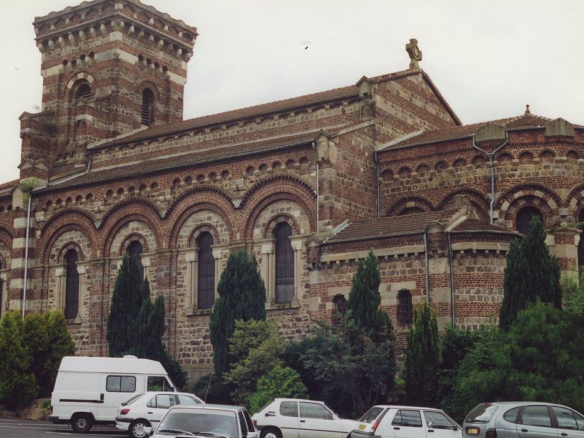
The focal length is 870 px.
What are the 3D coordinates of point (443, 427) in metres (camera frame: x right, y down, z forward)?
(3.70, 5.09, 21.25)

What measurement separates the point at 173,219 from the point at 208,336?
5.52 m

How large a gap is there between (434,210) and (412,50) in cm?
923

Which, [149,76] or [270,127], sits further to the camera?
[149,76]

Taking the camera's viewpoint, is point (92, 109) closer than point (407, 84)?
No

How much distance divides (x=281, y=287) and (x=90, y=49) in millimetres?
22115

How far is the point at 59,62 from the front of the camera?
166ft

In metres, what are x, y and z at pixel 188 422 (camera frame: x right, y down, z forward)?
(-1.91, 3.76, 16.01)

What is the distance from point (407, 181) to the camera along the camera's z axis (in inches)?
1400

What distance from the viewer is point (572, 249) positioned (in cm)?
3212

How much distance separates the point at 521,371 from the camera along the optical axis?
23314 millimetres

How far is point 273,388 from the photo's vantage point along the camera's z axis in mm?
27948

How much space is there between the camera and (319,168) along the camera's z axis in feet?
111

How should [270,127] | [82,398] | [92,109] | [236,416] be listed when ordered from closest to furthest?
[236,416] → [82,398] → [270,127] → [92,109]

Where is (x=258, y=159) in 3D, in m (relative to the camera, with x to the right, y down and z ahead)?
(-1.36, -2.45, 35.52)

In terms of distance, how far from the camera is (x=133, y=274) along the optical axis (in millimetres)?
34485

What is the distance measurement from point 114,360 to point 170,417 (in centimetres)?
1217

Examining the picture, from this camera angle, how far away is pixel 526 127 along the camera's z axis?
109ft

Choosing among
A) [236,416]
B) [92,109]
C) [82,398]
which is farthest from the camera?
[92,109]

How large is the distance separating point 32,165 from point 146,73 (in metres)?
9.41

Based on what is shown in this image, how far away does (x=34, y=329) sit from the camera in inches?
1352

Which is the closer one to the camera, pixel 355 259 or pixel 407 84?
pixel 355 259

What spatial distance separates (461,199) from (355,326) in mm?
8215
